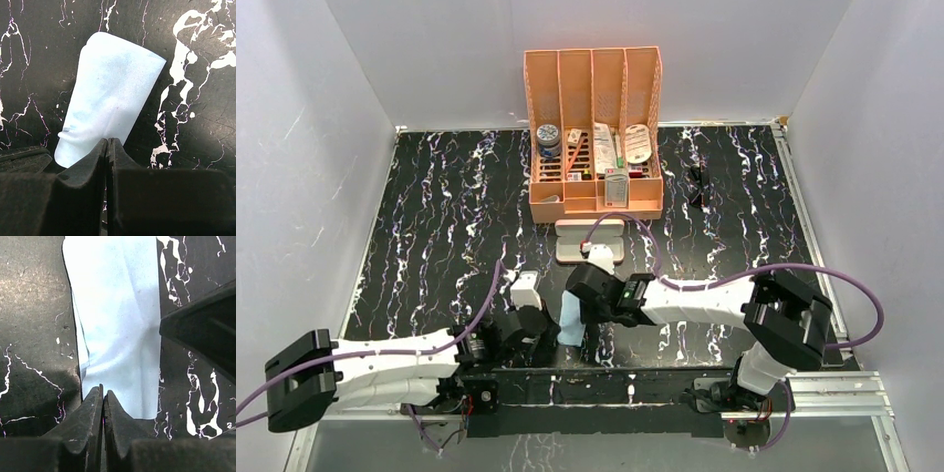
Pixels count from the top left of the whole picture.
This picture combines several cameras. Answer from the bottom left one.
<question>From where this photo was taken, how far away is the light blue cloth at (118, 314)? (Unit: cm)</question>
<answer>17.8cm</answer>
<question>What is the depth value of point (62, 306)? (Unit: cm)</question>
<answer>16.1cm</answer>
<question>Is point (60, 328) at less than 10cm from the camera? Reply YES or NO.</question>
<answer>NO</answer>
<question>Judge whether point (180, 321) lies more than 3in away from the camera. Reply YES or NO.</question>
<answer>YES</answer>
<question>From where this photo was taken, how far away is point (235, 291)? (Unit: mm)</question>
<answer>117mm</answer>
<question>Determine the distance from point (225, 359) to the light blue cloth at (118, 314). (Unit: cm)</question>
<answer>7.6cm</answer>
